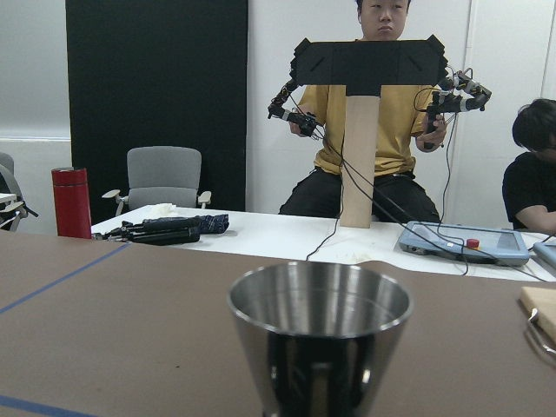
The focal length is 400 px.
How much extra distance from the camera does the point at (92,29) have compared with the point at (395,361)? Answer in a sentence.
Answer: From the camera, the point at (92,29) is more distant than the point at (395,361) by 2029 mm.
the depth at the point at (246,180)? Answer in a sentence.
Answer: The point at (246,180) has a depth from the camera of 2601 mm.
please estimate depth for the point at (83,240)
Answer in a sentence.
Answer: Along the camera's viewing axis, the point at (83,240) is 756 mm out.
Work out whether the point at (136,400) or the point at (133,239) is the more distant one. Answer in a sentence.
Answer: Of the two, the point at (136,400) and the point at (133,239), the farther is the point at (133,239).
